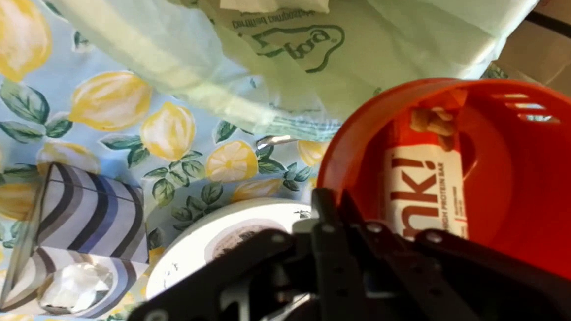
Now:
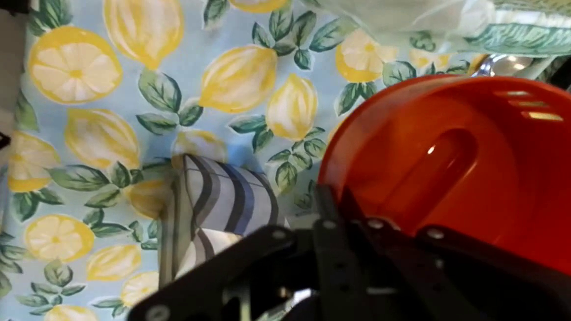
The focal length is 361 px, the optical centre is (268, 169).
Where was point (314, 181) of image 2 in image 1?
[192, 197]
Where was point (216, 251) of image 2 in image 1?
[58, 267]
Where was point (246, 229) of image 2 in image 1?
[96, 247]
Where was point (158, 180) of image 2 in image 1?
[22, 184]
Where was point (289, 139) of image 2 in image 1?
[165, 158]
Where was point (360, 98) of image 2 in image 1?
[239, 130]
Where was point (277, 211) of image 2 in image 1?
[138, 227]
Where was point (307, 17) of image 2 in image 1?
hidden
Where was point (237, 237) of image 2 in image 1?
[82, 255]
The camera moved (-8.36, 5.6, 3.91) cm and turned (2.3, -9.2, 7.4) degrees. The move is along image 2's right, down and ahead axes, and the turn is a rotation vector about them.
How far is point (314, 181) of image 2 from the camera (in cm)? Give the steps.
Match in image 1: (192, 197)
Lens distortion: small
Corrected for the turn = (192, 197) rotated by (-2.3, 9.2, -7.4) degrees = (256, 217)
Disparity in x = 256 − 314 = -58 px
Pixels from centre = 256 − 268 = -12 px
Depth = (focal length × move right − pixels from centre × move ahead) / disparity = (361 × (-8.36) − (-12) × 3.91) / (-58) = (-3017.96 − (-46.92)) / (-58) = -2971.04 / (-58) = 51.2 cm
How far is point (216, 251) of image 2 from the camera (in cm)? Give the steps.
Match in image 1: (58, 267)
Lens distortion: small
Corrected for the turn = (58, 267) rotated by (-2.3, 9.2, -7.4) degrees = (141, 296)
Disparity in x = 141 − 216 = -75 px
Pixels from centre = 141 − 268 = -127 px
Depth = (focal length × move right − pixels from centre × move ahead) / disparity = (361 × (-8.36) − (-127) × 3.91) / (-75) = (-3017.96 − (-496.57)) / (-75) = -2521.39 / (-75) = 33.6 cm
